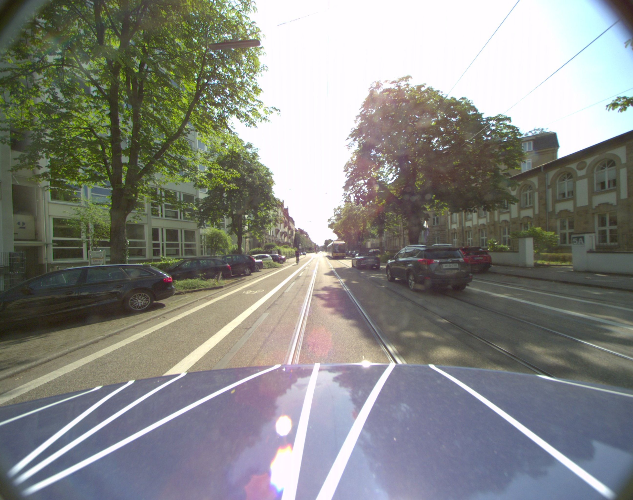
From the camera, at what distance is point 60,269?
41.7 feet

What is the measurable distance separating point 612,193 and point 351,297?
65.2ft

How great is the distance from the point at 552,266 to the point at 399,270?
12092 mm

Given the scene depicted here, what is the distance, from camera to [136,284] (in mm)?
6390

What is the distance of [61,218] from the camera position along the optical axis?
45.7ft

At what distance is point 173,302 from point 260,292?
3176 mm

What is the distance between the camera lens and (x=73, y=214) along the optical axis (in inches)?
565

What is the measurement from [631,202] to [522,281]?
10506 mm

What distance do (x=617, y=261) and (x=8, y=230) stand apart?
87.8ft

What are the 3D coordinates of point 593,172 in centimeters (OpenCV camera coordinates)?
(1919, -553, 1549)

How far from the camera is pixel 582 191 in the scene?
16.0 meters

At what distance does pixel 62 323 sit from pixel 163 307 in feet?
8.16

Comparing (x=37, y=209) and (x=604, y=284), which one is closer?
(x=604, y=284)

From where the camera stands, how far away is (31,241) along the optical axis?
1348cm

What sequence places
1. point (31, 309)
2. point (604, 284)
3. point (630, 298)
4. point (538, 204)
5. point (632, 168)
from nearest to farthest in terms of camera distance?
1. point (31, 309)
2. point (630, 298)
3. point (604, 284)
4. point (632, 168)
5. point (538, 204)

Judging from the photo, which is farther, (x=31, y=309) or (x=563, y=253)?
(x=563, y=253)

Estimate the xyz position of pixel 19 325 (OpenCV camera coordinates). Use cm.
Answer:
(-642, 156, 479)

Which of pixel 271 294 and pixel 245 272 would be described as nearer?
pixel 271 294

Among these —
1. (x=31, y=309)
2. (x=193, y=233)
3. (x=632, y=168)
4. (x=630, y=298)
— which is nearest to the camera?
(x=31, y=309)

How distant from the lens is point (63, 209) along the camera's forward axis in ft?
45.9

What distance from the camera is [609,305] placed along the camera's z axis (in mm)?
6177

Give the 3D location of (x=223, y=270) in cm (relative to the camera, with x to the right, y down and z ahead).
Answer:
(-541, 103, 1279)

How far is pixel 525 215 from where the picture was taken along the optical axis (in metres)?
20.6
